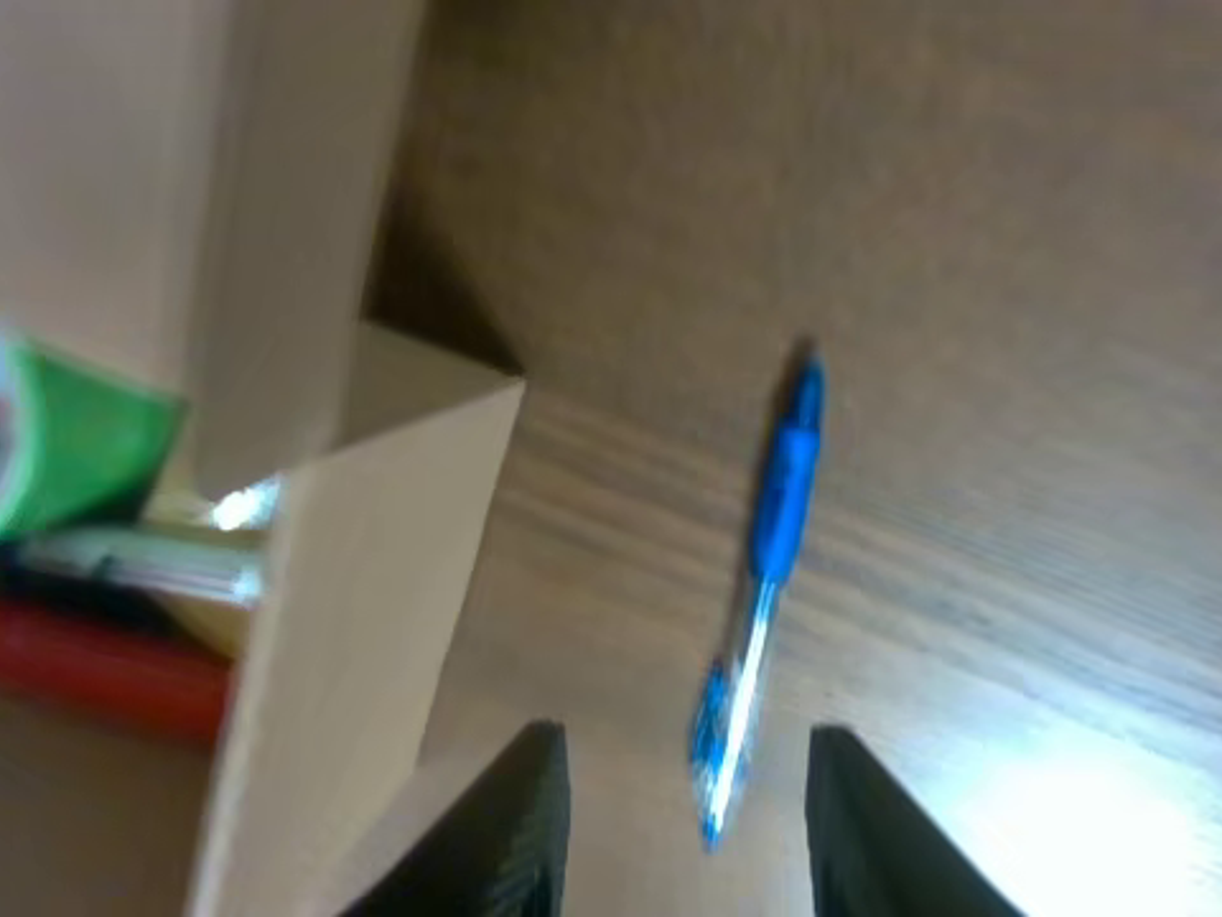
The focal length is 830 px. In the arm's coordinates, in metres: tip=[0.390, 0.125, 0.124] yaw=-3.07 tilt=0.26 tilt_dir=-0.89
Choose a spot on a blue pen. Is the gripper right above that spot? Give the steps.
Blue pen: pixel (775, 520)
Going straight down, the gripper lands at: (764, 490)
Error right in the picture: about 0.003 m
Error up in the picture: about -0.008 m
Picture right, in the arm's axes = (cos(yaw), sin(yaw)) = (cos(-3.07), sin(-3.07)) = (-0.997, -0.072)
Picture up, in the arm's axes = (-sin(yaw), cos(yaw)) = (0.072, -0.997)
Move = error right * picture right + error up * picture up = 0.003 * (-0.997, -0.072) + (-0.008) * (0.072, -0.997) = (-0.004, 0.008) m
New position = tip + move = (0.390, 0.125) + (-0.004, 0.008) = (0.386, 0.133) m
Distance to move = sqrt((-0.004)^2 + 0.008^2) = 0.009 m
Lined up (within 0.02 m)? 0.009 < 0.02, so yes
